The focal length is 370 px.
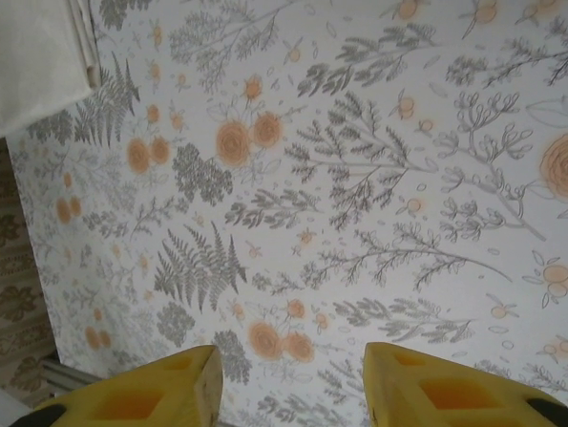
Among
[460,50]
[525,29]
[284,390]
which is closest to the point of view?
[525,29]

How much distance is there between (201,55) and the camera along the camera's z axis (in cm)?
34.9

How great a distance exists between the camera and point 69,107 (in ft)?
1.627

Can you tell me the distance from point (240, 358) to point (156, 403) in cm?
34.7

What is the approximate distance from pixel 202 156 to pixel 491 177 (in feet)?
0.835

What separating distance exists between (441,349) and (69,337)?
24.16 inches

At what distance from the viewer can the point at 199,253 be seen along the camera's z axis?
400mm

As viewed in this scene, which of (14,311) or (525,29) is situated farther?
(14,311)

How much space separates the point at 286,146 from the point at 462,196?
142mm

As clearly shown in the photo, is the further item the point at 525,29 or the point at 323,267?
the point at 323,267

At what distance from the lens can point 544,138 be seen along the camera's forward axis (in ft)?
0.697

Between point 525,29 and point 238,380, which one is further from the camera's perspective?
point 238,380

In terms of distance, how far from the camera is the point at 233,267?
0.375 meters

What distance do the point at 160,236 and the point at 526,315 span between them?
36.1 cm

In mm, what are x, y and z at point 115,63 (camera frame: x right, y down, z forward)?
(-190, -170, 423)

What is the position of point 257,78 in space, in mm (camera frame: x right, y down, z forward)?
(-23, -114, 318)

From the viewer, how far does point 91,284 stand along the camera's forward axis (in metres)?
0.551

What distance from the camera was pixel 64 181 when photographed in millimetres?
539

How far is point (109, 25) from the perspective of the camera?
418mm

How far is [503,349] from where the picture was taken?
0.245 metres

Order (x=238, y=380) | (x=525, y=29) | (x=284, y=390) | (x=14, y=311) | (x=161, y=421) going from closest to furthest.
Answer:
(x=161, y=421)
(x=525, y=29)
(x=284, y=390)
(x=238, y=380)
(x=14, y=311)

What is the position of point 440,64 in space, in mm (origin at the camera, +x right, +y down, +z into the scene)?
(100, -95, 237)

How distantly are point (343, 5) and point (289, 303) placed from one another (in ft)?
0.808
